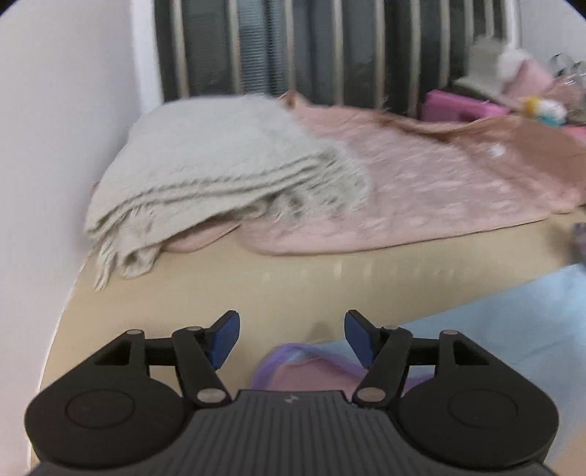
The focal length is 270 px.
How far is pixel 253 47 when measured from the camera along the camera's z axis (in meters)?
0.562

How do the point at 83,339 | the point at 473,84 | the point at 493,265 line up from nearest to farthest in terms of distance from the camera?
the point at 83,339, the point at 493,265, the point at 473,84

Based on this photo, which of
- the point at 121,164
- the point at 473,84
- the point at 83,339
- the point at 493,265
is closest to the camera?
the point at 83,339

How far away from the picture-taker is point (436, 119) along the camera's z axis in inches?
27.48

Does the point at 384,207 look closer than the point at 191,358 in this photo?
No

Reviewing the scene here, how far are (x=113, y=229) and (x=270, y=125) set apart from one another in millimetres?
223

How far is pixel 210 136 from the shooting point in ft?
0.983

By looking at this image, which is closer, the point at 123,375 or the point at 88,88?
the point at 123,375

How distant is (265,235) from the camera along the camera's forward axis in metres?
0.285

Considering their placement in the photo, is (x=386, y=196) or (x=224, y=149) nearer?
(x=224, y=149)

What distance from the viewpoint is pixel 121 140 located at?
0.439 meters

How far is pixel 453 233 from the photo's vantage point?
277mm

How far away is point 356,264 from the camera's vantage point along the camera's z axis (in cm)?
25.4

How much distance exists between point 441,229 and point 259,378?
24.9cm

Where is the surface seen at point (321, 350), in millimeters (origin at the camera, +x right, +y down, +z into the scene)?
(19, 69, 177)

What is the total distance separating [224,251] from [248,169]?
9.0 cm

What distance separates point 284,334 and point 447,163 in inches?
18.62

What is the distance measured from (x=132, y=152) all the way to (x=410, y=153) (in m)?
0.494

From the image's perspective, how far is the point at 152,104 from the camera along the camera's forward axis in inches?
24.19

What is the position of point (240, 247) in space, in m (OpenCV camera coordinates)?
(-0.055, -0.002, 0.284)

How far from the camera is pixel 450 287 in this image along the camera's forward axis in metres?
0.218

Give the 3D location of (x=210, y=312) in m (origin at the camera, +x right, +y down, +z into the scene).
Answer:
(-0.068, 0.052, 0.216)

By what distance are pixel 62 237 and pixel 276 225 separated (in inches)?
10.01
